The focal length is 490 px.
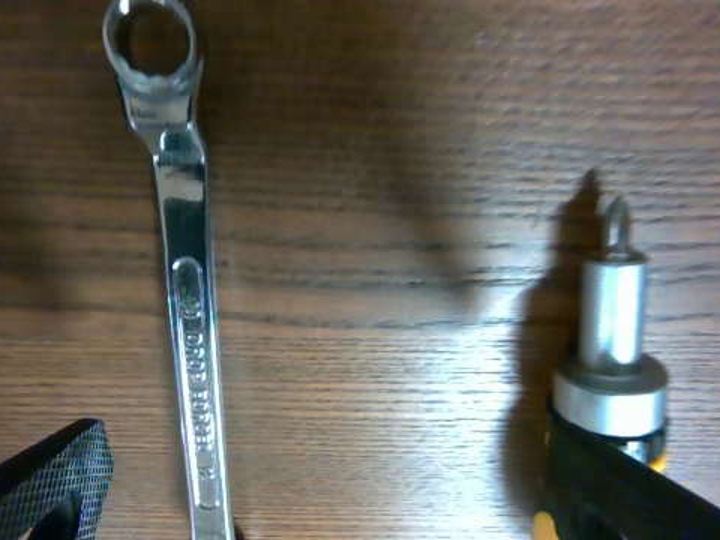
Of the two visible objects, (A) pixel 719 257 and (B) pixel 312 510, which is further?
(B) pixel 312 510

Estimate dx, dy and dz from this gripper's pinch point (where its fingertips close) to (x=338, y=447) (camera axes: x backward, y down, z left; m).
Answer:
(-0.037, 0.013, -0.001)

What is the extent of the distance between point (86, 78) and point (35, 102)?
0.01 m

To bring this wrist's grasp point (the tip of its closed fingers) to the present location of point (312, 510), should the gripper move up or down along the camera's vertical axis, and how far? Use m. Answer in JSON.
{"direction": "down", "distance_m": 0.036}

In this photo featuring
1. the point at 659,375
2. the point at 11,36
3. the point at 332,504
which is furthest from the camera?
the point at 332,504

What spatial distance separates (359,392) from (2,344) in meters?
0.09

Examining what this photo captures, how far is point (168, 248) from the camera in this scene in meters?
0.10

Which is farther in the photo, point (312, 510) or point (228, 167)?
point (312, 510)

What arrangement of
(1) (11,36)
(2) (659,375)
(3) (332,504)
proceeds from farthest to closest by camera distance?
(3) (332,504)
(2) (659,375)
(1) (11,36)

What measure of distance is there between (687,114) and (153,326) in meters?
0.12

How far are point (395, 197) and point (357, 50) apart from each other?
2.9cm

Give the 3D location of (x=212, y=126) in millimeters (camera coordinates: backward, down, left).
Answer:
(-93, -28, 29)

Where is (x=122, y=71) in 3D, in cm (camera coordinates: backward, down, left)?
(-8.4, -3.6, 4.3)

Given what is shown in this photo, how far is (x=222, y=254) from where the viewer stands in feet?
0.34

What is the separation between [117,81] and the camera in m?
0.09

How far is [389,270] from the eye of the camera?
10.9cm

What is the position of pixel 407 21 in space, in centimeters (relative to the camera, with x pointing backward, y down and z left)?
(-8.8, -4.5, -0.8)

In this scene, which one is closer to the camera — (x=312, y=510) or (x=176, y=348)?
(x=176, y=348)

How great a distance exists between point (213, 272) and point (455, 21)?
7.0cm

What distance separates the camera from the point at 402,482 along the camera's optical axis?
13.8 centimetres

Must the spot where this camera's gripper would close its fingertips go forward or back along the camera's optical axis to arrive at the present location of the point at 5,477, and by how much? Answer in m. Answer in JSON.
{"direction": "back", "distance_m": 0.029}

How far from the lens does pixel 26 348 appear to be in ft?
0.37

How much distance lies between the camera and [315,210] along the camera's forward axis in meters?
0.10

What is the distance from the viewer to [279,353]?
0.12 metres

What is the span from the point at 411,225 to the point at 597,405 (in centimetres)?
5.3

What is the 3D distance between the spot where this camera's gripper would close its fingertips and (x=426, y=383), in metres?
0.04

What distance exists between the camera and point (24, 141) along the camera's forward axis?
0.09 meters
